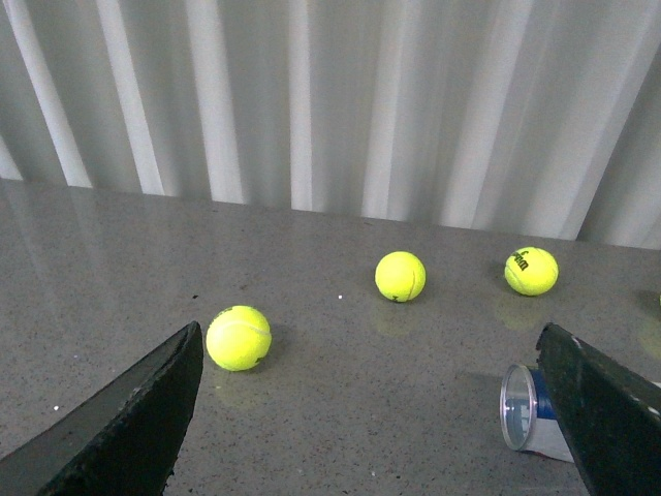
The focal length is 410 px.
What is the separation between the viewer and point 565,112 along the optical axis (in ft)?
2.070

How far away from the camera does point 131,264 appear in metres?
0.608

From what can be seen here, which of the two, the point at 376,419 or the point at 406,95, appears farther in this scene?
the point at 406,95

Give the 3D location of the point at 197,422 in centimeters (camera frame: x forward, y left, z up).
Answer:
(39.0, 12.6, -15.9)

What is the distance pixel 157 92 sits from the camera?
70.4 cm

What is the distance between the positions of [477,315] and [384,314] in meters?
0.125

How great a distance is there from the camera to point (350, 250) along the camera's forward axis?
0.674 m

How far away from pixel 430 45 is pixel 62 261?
2.064ft

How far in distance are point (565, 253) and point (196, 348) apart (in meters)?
0.747

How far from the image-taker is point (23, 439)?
36.6 cm

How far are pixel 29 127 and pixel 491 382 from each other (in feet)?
3.043

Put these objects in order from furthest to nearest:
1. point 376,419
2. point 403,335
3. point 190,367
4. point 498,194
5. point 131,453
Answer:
1. point 498,194
2. point 403,335
3. point 376,419
4. point 190,367
5. point 131,453

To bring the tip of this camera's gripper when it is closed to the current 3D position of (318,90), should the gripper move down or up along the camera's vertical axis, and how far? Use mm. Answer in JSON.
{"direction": "up", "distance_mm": 282}

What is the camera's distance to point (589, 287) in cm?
61.6

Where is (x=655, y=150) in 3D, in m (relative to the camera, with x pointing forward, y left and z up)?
(0.634, -0.505, 0.161)

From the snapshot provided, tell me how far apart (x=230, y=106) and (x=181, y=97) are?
0.318ft

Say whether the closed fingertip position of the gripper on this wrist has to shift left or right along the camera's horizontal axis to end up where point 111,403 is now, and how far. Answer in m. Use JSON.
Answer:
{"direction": "left", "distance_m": 0.047}

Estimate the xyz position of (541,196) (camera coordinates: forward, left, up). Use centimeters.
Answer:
(70.8, -36.6, 9.9)

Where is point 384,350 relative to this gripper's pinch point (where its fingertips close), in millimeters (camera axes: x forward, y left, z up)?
(381, -55, -92)

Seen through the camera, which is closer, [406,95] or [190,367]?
[190,367]

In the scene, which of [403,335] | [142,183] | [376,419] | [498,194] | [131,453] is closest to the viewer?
[131,453]

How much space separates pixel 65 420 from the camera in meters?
0.067

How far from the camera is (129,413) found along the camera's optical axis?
69 millimetres

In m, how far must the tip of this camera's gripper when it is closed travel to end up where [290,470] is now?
0.304

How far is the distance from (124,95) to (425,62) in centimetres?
50.5

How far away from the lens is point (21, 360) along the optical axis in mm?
443

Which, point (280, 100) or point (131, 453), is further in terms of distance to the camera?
point (280, 100)
